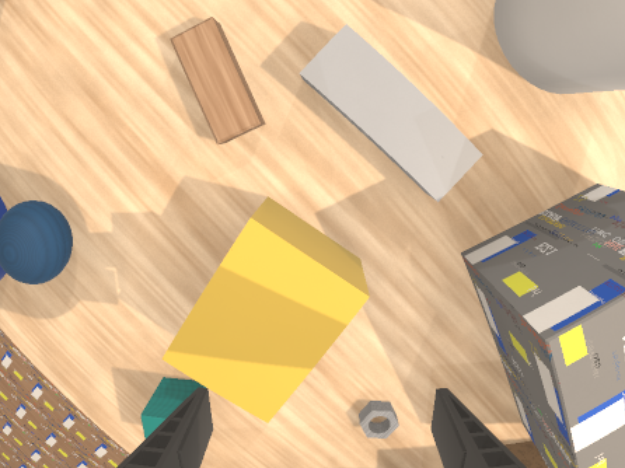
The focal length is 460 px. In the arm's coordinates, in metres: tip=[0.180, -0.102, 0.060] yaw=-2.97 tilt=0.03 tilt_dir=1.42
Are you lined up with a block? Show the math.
Block: at (269, 311)
Where the gripper would land: (323, 314)
Gap right in the picture ≈ -0.020 m
Gap up in the picture ≈ 0.024 m
Picture right, in the arm's axes = (cos(yaw), sin(yaw)) = (cos(-2.97), sin(-2.97)) = (-0.985, -0.171)
Picture up, in the arm's axes = (-sin(yaw), cos(yaw)) = (0.171, -0.985)
Move = gap right × picture right + gap up × picture up = -0.020 × (-0.985, -0.171) + 0.024 × (0.171, -0.985) = (0.024, -0.020) m
Goal = tip + move = (0.180, -0.102) + (0.024, -0.020) = (0.204, -0.122) m
Length of the move = √(0.024² + (-0.020)²) = 0.031 m
Lined up (within 0.02 m)? 0.031 ≥ 0.02, so no
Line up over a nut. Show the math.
Nut: at (381, 426)
Where the gripper would land: (323, 314)
Gap right in the picture ≈ 0.033 m
Gap up in the picture ≈ -0.069 m
Picture right, in the arm's axes = (cos(yaw), sin(yaw)) = (cos(-2.97), sin(-2.97)) = (-0.985, -0.171)
Picture up, in the arm's axes = (-sin(yaw), cos(yaw)) = (0.171, -0.985)
Move = gap right × picture right + gap up × picture up = 0.033 × (-0.985, -0.171) + (-0.069) × (0.171, -0.985) = (-0.044, 0.062) m
Goal = tip + move = (0.180, -0.102) + (-0.044, 0.062) = (0.136, -0.040) m
Length of the move = √((-0.044)² + 0.062²) = 0.076 m
Already lined up (within 0.02 m)? 0.076 ≥ 0.02, so no
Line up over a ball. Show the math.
Ball: at (32, 243)
Where the gripper would land: (323, 314)
Gap right in the picture ≈ -0.135 m
Gap up in the picture ≈ 0.049 m
Picture right, in the arm's axes = (cos(yaw), sin(yaw)) = (cos(-2.97), sin(-2.97)) = (-0.985, -0.171)
Picture up, in the arm's axes = (-sin(yaw), cos(yaw)) = (0.171, -0.985)
Move = gap right × picture right + gap up × picture up = -0.135 × (-0.985, -0.171) + 0.049 × (0.171, -0.985) = (0.141, -0.025) m
Goal = tip + move = (0.180, -0.102) + (0.141, -0.025) = (0.321, -0.127) m
Length of the move = √(0.141² + (-0.025)²) = 0.143 m
Already lined up (within 0.02 m)? 0.143 ≥ 0.02, so no
